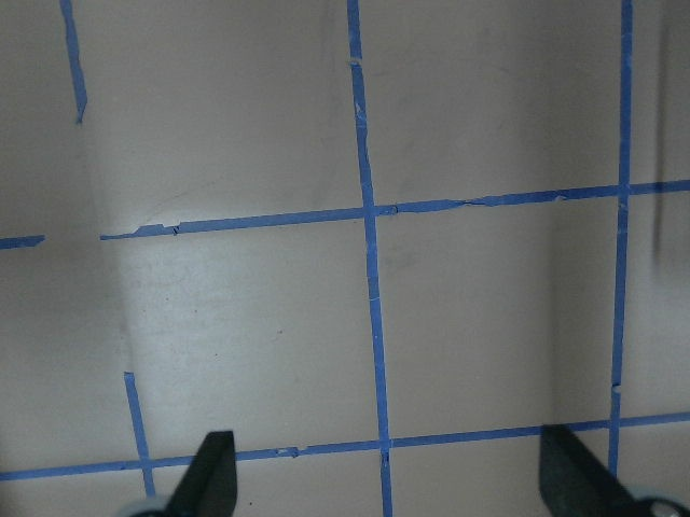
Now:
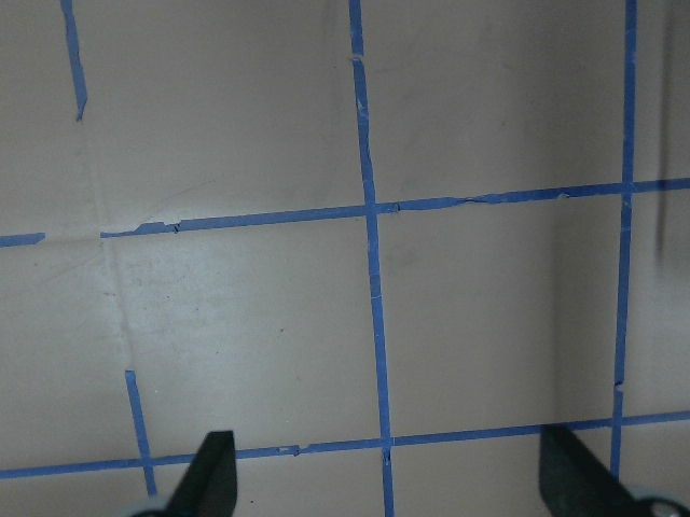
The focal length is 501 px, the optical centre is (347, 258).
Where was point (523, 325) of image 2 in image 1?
[521, 327]
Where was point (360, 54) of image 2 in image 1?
[358, 57]
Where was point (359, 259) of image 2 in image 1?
[358, 261]
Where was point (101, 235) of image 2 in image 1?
[101, 237]
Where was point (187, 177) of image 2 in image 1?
[186, 179]
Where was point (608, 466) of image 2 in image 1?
[607, 467]
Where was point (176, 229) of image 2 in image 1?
[175, 232]
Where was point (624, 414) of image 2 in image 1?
[622, 415]
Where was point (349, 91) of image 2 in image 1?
[348, 94]
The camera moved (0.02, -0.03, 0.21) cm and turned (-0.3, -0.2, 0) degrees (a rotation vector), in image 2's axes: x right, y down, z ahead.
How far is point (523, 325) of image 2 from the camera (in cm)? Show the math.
In image 1: (521, 327)
Lens distortion: small
With the camera's turn undone = (521, 327) rotated by (0.3, 0.2, 0) degrees = (523, 324)
Shift in y = 324 - 325 = -1 px, too small to triangulate
Estimated depth ≈ 49.1 cm
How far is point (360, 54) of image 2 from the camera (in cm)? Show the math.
In image 1: (358, 57)
Lens distortion: small
With the camera's turn undone = (358, 57) rotated by (0.3, 0.2, 0) degrees = (360, 54)
Shift in x = 360 - 360 = 0 px, too small to triangulate
Estimated depth ≈ 43.5 cm
